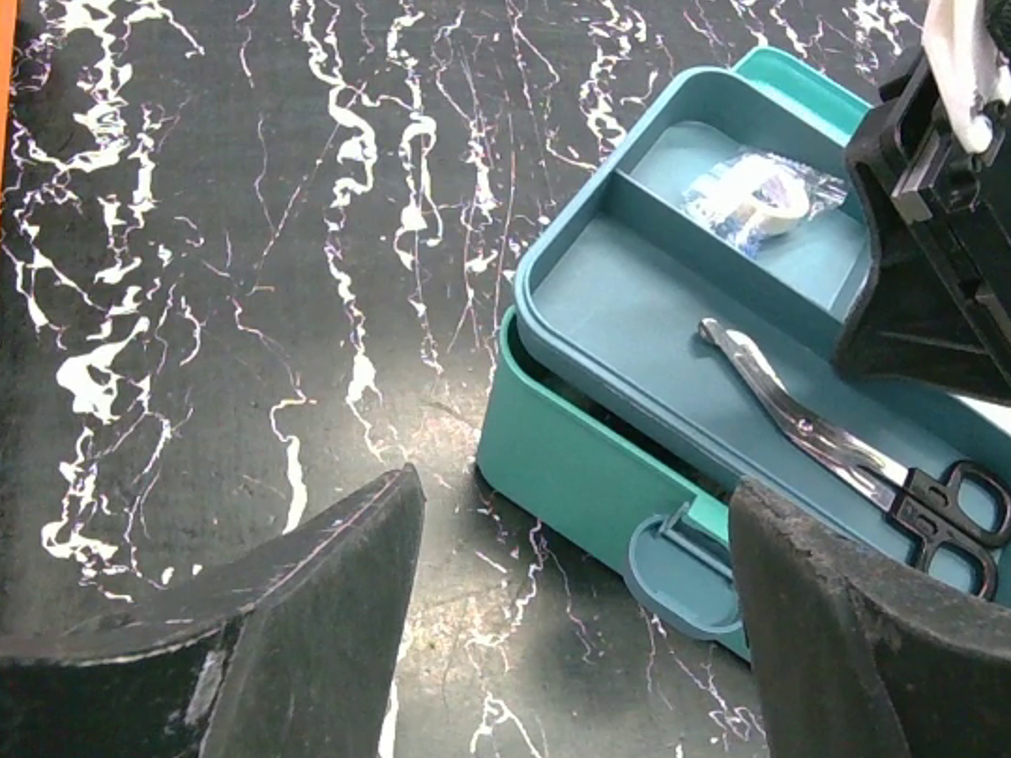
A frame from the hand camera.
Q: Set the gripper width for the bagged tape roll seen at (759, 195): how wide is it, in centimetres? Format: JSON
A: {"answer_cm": 4.0}
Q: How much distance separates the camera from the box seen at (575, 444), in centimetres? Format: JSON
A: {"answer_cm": 27.6}
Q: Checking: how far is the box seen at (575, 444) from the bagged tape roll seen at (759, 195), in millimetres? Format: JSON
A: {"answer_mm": 124}
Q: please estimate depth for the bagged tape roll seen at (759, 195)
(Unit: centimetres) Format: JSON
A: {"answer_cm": 29.4}
